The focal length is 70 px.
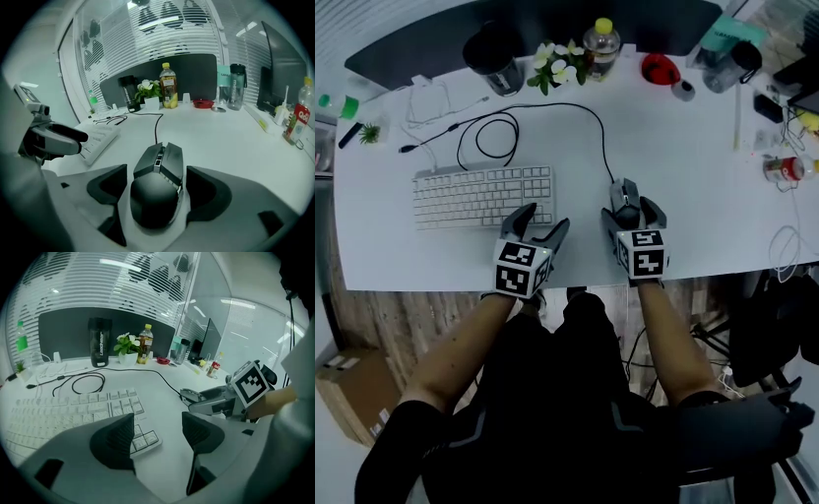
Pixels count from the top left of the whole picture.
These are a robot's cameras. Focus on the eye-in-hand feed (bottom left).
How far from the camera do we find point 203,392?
229 millimetres

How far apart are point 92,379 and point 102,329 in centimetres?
17.3

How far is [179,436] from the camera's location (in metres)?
0.127

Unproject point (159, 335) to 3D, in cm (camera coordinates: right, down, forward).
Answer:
(1.0, -27.1, 43.4)

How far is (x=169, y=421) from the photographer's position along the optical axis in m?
0.154

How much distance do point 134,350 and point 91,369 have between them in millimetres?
205

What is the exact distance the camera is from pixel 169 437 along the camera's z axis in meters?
0.124

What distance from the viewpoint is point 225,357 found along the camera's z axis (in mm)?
1106

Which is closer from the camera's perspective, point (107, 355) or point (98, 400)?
point (98, 400)

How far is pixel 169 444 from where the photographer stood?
0.110 m

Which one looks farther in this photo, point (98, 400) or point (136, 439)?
point (98, 400)

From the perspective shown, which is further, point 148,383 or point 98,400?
point 148,383

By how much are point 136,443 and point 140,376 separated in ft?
0.747

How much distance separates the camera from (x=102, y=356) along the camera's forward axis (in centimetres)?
24.4

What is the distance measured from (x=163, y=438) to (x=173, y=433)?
0.025m

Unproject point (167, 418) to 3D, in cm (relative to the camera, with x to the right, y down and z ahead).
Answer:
(2.2, 9.6, 16.1)

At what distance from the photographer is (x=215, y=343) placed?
726 millimetres
